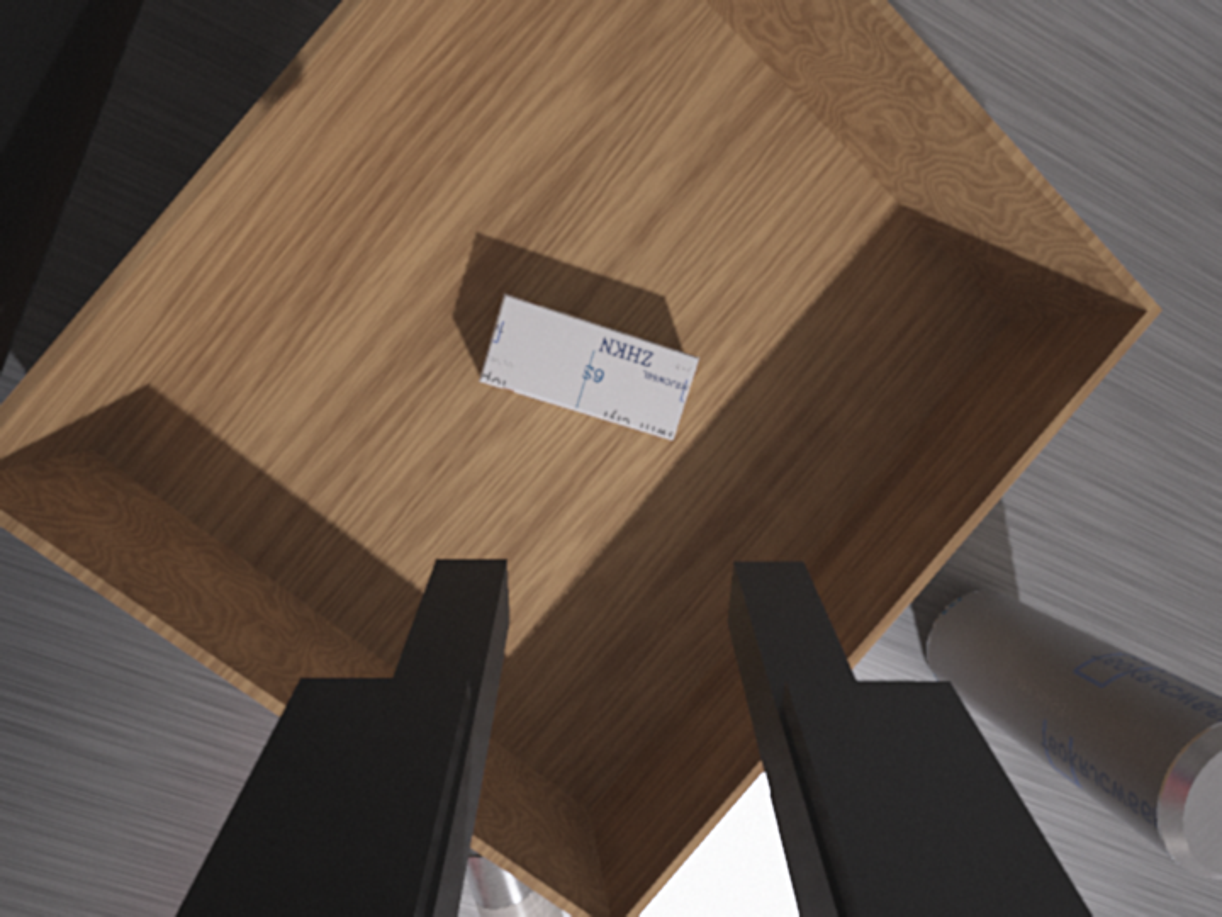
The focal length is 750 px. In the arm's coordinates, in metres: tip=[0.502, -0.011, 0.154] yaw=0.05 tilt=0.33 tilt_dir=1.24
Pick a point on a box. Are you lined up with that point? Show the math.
Box: at (588, 367)
Spot straight below the gripper: (555, 463)
Offset right in the image: about 0.011 m
Offset up in the image: about 0.040 m
Image right, in the arm's axes = (cos(yaw), sin(yaw)) = (cos(0.05), sin(0.05)) = (0.999, 0.050)
Image up, in the arm's axes = (-sin(yaw), cos(yaw)) = (-0.050, 0.999)
Move = offset right * image right + offset up * image up = 0.011 * (0.999, 0.050) + 0.040 * (-0.050, 0.999) = (0.009, 0.041) m
Goal = tip + move = (0.502, -0.011) + (0.009, 0.041) = (0.511, 0.030) m
Length of the move = sqrt(0.009^2 + 0.041^2) = 0.042 m
Lined up (within 0.02 m)? 0.042 >= 0.02, so no
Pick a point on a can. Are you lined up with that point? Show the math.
Can: at (1093, 719)
Spot straight below the gripper: (555, 463)
Offset right in the image: about 0.176 m
Offset up in the image: about -0.077 m
Image right, in the arm's axes = (cos(yaw), sin(yaw)) = (cos(0.05), sin(0.05)) = (0.999, 0.050)
Image up, in the arm's axes = (-sin(yaw), cos(yaw)) = (-0.050, 0.999)
Move = offset right * image right + offset up * image up = 0.176 * (0.999, 0.050) + (-0.077) * (-0.050, 0.999) = (0.180, -0.068) m
Goal = tip + move = (0.502, -0.011) + (0.180, -0.068) = (0.682, -0.079) m
Length of the move = sqrt(0.180^2 + (-0.068)^2) = 0.192 m
Lined up (within 0.02 m)? 0.192 >= 0.02, so no
